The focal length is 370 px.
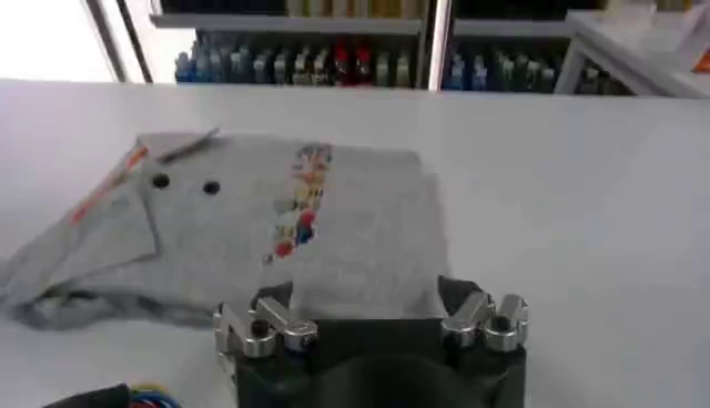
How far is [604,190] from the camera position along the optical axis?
35.1 cm

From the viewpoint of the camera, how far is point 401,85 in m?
1.272

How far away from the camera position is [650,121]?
18.20 inches

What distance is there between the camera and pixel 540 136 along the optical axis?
16.92 inches

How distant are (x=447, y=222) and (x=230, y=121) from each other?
302mm

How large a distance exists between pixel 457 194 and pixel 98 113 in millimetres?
467

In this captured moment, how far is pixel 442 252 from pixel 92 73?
2.484 m

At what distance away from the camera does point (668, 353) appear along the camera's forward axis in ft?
0.730

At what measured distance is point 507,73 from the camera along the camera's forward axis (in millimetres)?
1203

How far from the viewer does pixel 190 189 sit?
0.303 m

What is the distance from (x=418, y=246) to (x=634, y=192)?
23.0 cm

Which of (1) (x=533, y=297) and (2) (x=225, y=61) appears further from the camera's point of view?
(2) (x=225, y=61)

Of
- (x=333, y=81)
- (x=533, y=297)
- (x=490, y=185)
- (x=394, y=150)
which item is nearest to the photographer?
(x=533, y=297)

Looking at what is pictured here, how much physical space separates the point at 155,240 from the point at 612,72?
944mm

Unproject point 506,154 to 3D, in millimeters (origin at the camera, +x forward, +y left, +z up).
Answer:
(398, -160, 61)

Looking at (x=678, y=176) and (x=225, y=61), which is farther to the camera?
(x=225, y=61)

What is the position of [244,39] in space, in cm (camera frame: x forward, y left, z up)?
(141.5, 44.5, 66.4)

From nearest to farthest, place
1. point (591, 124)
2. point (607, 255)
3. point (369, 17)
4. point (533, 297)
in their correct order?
point (533, 297)
point (607, 255)
point (591, 124)
point (369, 17)

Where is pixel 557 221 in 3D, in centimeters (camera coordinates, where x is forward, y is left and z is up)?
(31.5, -17.1, -0.9)

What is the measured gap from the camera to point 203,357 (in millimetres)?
218

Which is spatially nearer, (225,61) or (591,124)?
(591,124)

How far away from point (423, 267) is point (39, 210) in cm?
34.0

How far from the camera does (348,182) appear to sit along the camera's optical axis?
32.9 cm
